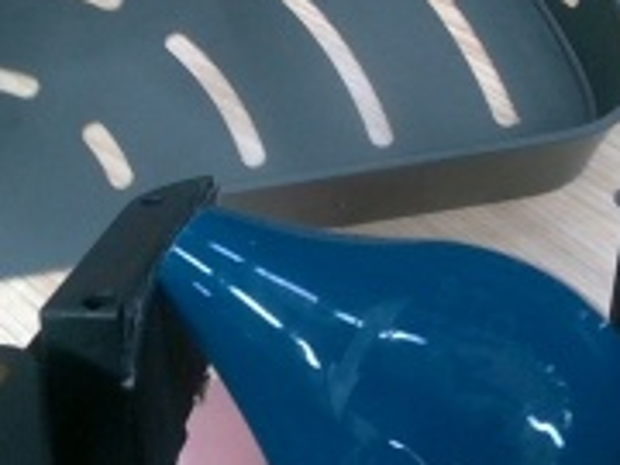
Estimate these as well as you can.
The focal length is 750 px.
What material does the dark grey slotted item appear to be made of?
It appears to be made of plastic or coated metal.

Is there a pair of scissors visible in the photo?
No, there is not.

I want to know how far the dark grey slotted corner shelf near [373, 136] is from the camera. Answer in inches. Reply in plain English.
It's roughly 9.2 inches from the lens.

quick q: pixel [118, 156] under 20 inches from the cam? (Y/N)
Y

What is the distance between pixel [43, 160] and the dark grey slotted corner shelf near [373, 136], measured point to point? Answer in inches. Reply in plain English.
Just about 4.1 inches.

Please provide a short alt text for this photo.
A glossy blue object beside a black gripper part, with a dark grey slotted tray or shelf on a light surface behind.

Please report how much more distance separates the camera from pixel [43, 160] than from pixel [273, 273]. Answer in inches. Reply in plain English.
6.0 inches farther.

